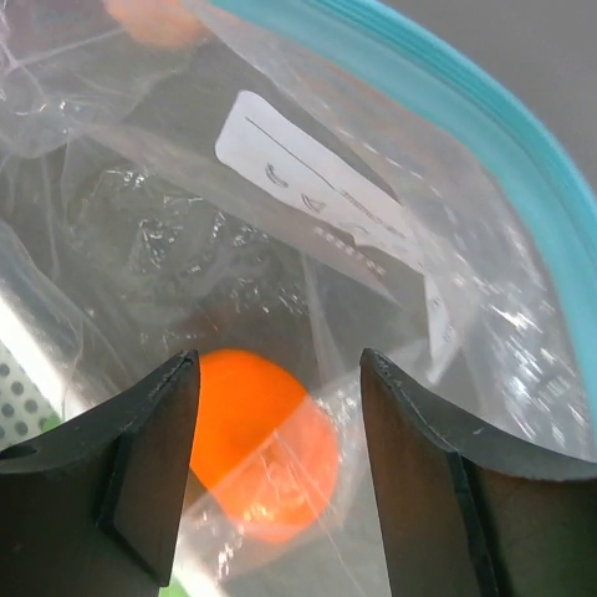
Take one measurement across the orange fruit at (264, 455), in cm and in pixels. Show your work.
Actual size ≈ 7.1 cm
Edge pixels: (257, 537), (274, 363)
Size in pixels = √((274 − 257)² + (537 − 363)²) = 175 px
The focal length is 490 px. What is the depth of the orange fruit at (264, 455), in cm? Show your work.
Distance from the camera = focal length × actual size / size in pixels = 490 × 7.1 / 175 = 19.9 cm
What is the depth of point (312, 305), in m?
0.259
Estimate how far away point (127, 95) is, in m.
0.254
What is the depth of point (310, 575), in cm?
25.3
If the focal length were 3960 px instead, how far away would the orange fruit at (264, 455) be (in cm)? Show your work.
Distance from the camera = focal length × actual size / size in pixels = 3960 × 7.1 / 175 = 160.7 cm
